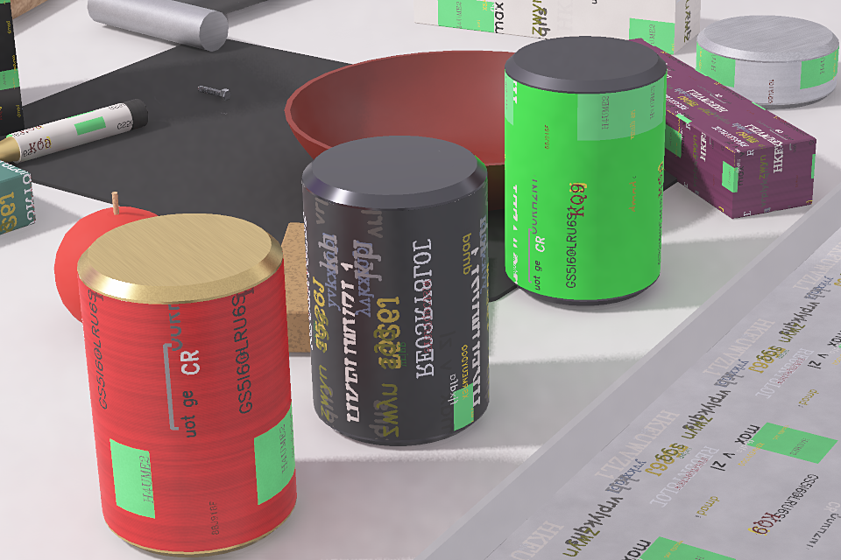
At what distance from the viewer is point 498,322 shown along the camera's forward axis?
882mm

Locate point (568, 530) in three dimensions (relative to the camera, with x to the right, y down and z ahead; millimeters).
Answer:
(156, 265, 2022)

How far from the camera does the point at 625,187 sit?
0.87m

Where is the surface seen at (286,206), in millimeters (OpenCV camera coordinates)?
(-71, -39, 1010)

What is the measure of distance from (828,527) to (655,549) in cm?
18.9

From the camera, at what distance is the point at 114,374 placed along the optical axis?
67.9 cm

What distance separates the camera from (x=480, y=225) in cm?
75.7

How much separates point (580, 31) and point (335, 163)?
52.8cm

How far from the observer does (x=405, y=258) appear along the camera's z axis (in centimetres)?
74.0

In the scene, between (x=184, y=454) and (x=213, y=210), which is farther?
(x=213, y=210)

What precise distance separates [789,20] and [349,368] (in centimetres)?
52.8

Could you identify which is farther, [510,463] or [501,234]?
[501,234]

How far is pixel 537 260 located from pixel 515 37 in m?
0.42

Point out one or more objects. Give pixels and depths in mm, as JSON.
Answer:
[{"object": "can", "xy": [189, 382], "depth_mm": 672}]

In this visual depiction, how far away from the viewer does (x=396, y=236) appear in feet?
2.41

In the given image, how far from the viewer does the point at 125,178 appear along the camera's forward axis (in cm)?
105.4

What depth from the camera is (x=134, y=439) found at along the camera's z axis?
2.249 feet

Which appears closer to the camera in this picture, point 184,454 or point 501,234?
point 184,454
